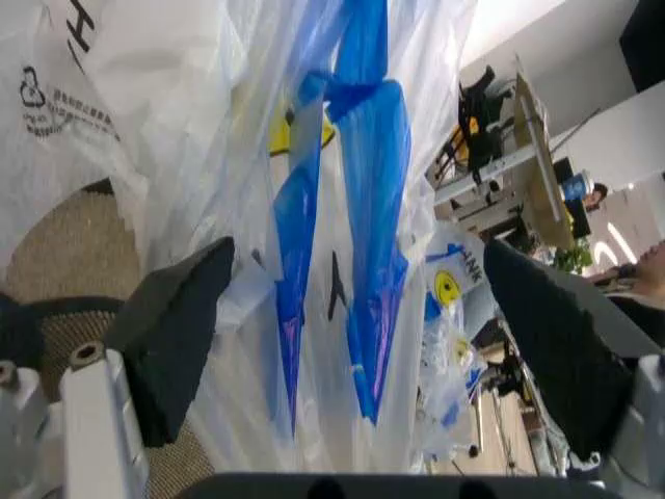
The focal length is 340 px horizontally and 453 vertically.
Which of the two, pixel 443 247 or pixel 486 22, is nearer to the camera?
pixel 486 22

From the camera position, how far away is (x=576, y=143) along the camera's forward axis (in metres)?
4.321

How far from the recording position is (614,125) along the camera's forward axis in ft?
14.099

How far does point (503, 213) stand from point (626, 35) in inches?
140.15

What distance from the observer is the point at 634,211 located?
4484 mm

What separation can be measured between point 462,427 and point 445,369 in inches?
5.73

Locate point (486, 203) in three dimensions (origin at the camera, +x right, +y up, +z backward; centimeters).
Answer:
(120.9, 27.9, -262.9)

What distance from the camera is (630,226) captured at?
14.808 feet

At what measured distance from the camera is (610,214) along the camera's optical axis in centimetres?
461.6

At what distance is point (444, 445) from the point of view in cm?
78.8

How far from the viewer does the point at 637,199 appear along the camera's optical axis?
4469 mm

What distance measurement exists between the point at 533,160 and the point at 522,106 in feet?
0.720

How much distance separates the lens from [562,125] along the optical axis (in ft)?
14.829

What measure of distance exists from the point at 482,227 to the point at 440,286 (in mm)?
2227

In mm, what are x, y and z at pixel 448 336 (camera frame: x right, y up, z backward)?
(286, -158, -828)

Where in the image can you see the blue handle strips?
(369,207)
